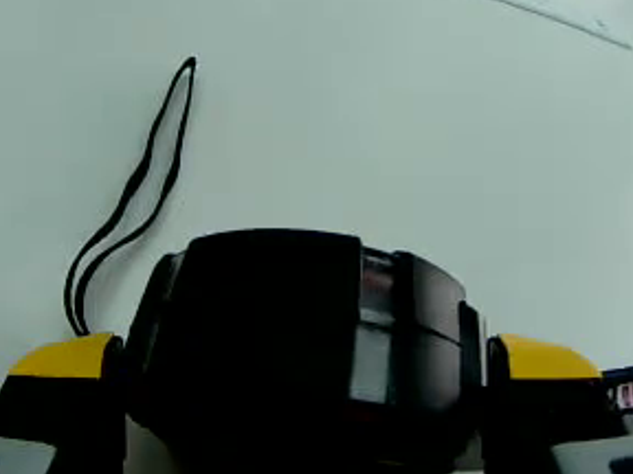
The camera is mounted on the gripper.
If you stretched a string from the rigid case at x=300, y=332 straight to point x=374, y=132, how long would it be? Measure in inches. No need to be exact. Use a full sentence.
The 3D distance between the rigid case at x=300, y=332 and point x=374, y=132 comes to 7 inches.
Work out how far the rigid case at x=300, y=332 is from the camera's viewpoint. Measure in inches. No need to be exact. Use a full sentence.
The rigid case at x=300, y=332 sits 3 inches from the camera.
What's the distance from my viewpoint to point x=374, y=132? Measure in inches. No need to be exact. Use a full sentence.
Point x=374, y=132 lies at roughly 9 inches from the camera.
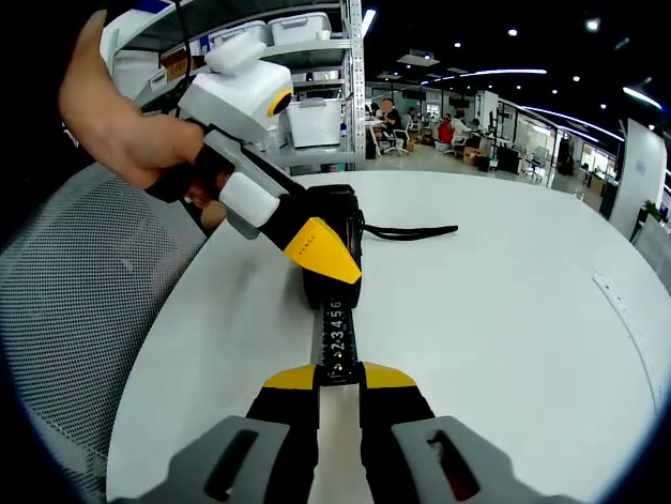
If you stretched a string from point x=200, y=289 straight to the blade at x=335, y=335, how long would it be? Measure in inches. No need to be exact. Use a full sentence.
The 3D distance between point x=200, y=289 and the blade at x=335, y=335 comes to 6 inches.
Work out how far the blade at x=335, y=335 is from the camera's viewpoint. Measure in inches. No need to be exact. Use a full sentence.
The blade at x=335, y=335 sits 5 inches from the camera.
What's the distance from my viewpoint to point x=167, y=383? Measure in inches. No need to be exact. Use a full sentence.
Point x=167, y=383 lies at roughly 5 inches from the camera.
